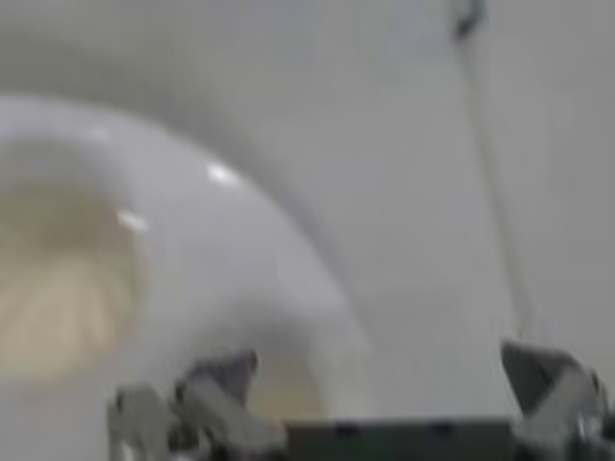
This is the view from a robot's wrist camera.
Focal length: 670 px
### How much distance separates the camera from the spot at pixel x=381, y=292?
39.3 cm

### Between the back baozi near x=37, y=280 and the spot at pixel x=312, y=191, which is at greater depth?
The spot at pixel x=312, y=191

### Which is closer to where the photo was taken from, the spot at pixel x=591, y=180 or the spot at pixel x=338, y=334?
The spot at pixel x=338, y=334

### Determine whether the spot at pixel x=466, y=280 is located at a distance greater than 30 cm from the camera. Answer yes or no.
Yes

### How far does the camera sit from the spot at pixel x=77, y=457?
28.2 cm

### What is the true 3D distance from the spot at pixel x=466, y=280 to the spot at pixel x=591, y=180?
12.0 cm

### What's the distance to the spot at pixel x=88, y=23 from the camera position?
35.0 cm

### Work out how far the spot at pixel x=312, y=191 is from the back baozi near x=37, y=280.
16.8 cm

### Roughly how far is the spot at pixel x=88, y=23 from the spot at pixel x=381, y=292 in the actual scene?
21.6 cm

